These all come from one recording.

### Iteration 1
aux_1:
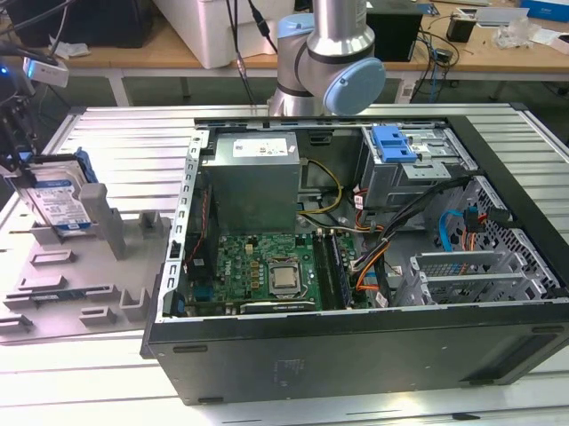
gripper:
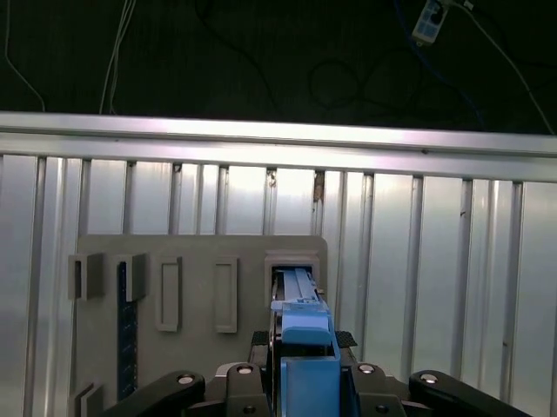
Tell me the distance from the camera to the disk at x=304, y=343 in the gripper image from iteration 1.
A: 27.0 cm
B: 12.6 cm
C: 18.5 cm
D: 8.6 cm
B
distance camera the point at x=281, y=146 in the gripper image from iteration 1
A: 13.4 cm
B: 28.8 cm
B

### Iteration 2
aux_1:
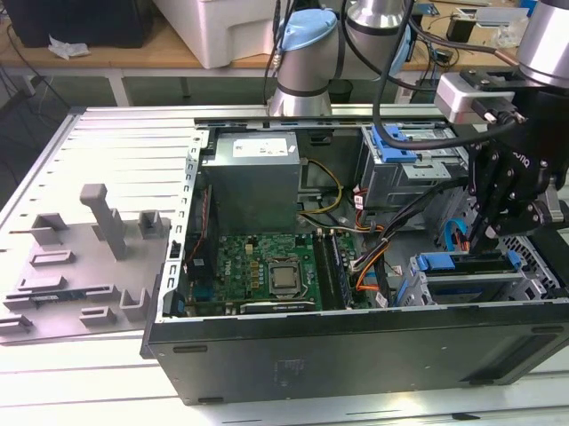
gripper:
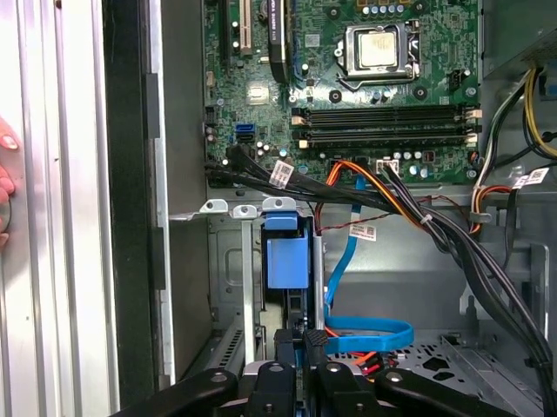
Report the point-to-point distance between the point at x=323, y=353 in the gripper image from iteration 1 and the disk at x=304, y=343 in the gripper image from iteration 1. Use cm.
0.8 cm
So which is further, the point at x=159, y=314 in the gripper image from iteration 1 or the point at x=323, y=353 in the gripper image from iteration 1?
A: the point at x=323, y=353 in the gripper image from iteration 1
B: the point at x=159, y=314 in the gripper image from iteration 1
B
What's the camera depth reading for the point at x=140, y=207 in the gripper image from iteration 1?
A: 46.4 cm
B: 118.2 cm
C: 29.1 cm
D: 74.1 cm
C
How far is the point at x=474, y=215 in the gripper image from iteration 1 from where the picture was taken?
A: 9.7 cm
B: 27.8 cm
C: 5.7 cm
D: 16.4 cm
B
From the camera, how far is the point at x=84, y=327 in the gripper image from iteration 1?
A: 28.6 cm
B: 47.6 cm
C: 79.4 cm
A
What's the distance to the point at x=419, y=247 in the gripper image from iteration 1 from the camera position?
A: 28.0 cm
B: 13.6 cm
A
